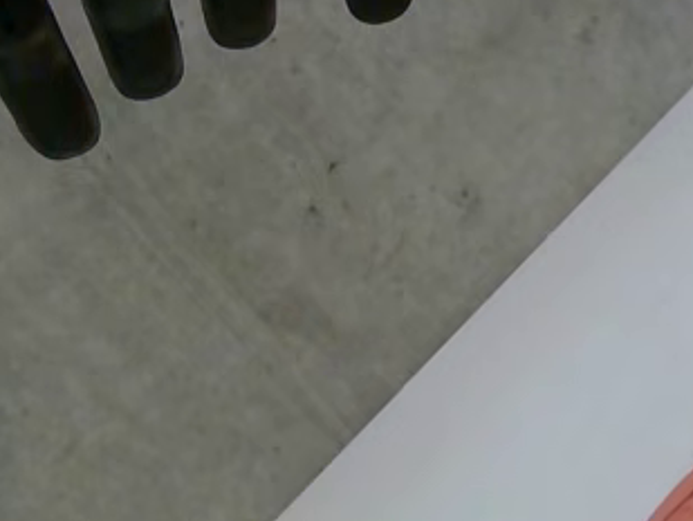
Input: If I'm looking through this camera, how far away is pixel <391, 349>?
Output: Along the camera's viewing axis, pixel <391, 349> is 70.7 centimetres out.
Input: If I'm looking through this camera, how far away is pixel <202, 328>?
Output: Along the camera's viewing axis, pixel <202, 328> is 65.6 centimetres out.
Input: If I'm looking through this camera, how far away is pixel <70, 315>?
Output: Along the camera's viewing axis, pixel <70, 315> is 62.6 centimetres out.
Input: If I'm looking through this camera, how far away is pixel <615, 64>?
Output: Along the camera's viewing axis, pixel <615, 64> is 82.0 centimetres out.
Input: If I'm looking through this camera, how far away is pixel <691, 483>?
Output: Along the camera's viewing axis, pixel <691, 483> is 32.2 centimetres out.
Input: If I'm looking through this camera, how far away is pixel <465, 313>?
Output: Along the camera's viewing axis, pixel <465, 313> is 73.3 centimetres out.
